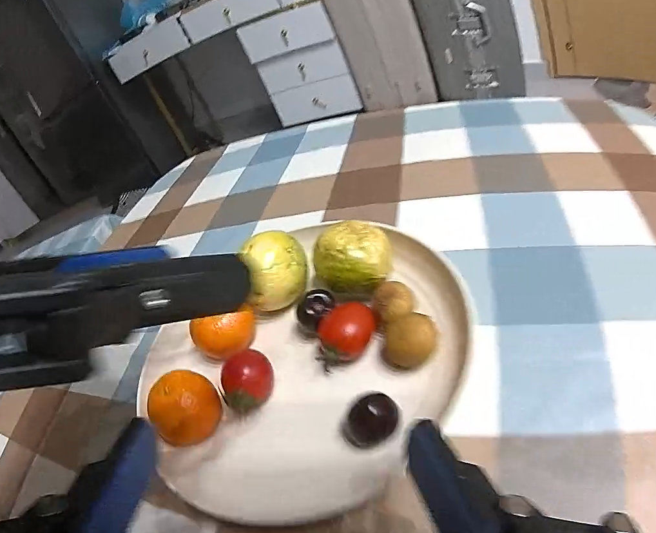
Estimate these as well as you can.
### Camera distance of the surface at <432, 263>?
22.9 centimeters

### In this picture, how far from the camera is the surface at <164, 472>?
17.3 centimeters

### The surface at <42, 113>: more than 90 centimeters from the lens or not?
yes

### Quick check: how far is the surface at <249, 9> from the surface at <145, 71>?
63.0 centimeters

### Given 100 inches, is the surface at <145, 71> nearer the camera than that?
yes

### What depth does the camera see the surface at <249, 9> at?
143.4 centimeters

